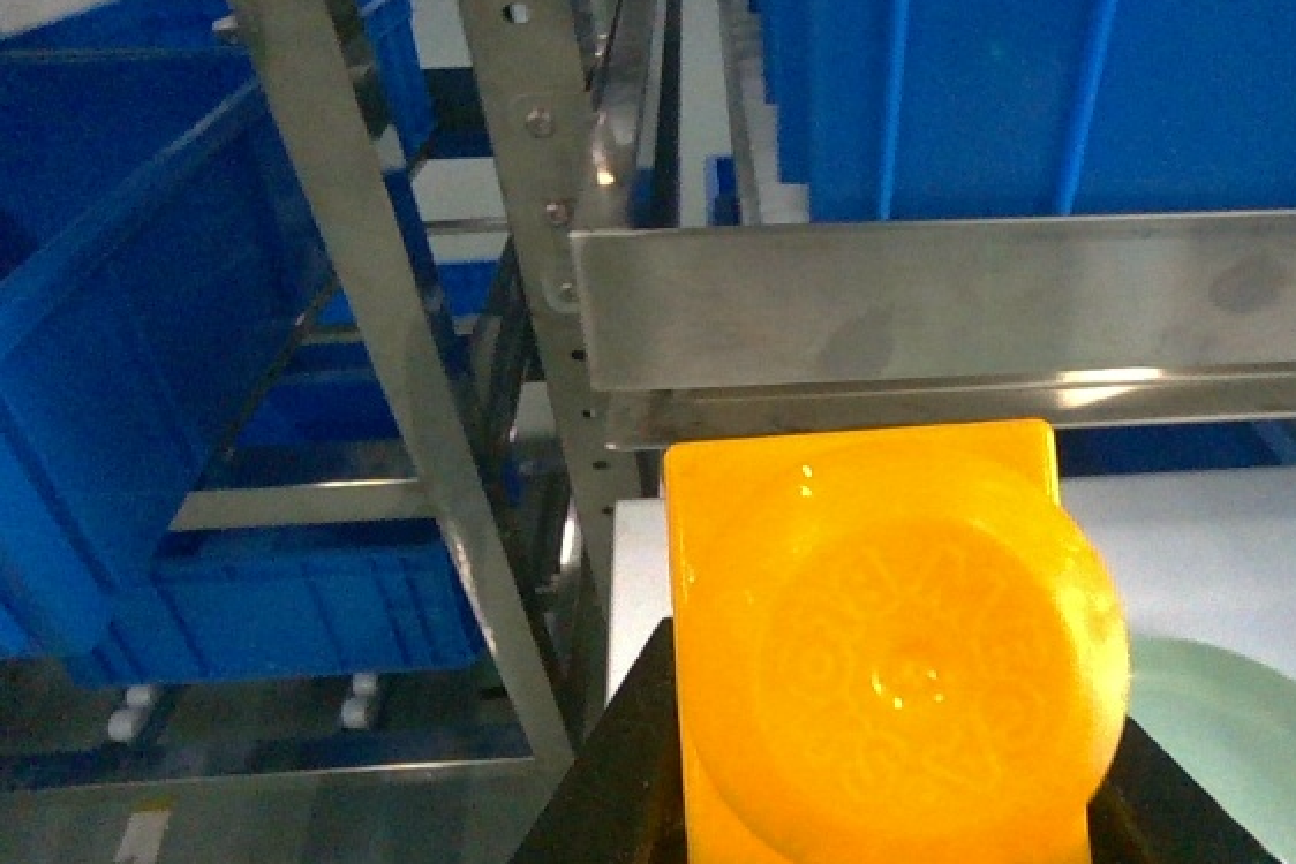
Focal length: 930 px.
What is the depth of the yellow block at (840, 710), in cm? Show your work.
Physical size ≈ 3.2 cm
Edge pixels: (678, 720), (1125, 695)
Size in pixels = √((1125 - 678)² + (720 - 695)²) = 448 px
Depth = focal length × physical size / size in pixels = 930 × 3.2 / 448 = 6.6 cm
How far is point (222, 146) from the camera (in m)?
0.565
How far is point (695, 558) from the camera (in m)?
0.072
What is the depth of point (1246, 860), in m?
0.064
